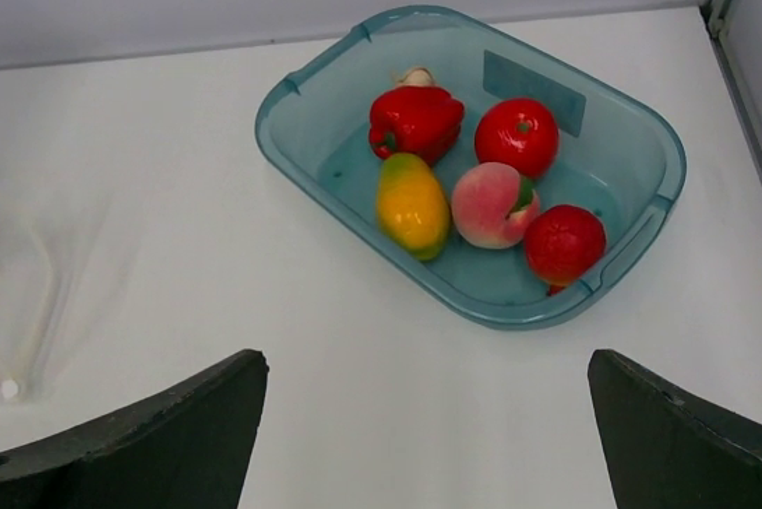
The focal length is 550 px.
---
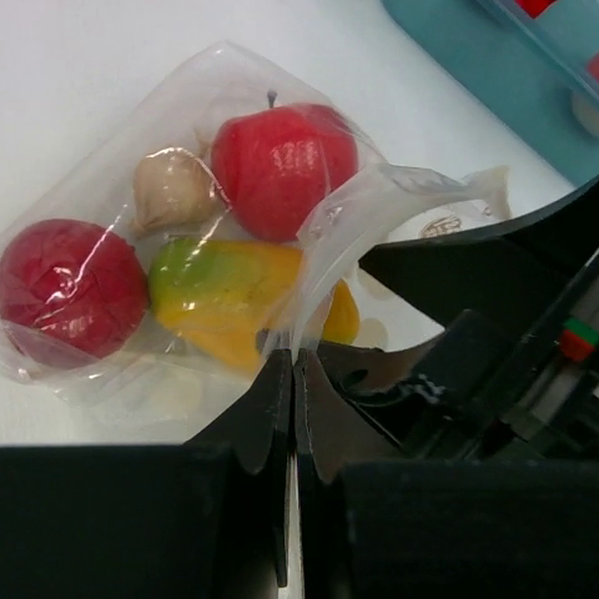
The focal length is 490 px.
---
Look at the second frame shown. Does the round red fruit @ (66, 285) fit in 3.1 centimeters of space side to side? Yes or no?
No.
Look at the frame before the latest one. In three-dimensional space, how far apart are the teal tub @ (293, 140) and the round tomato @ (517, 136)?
I get 22.1 centimeters.
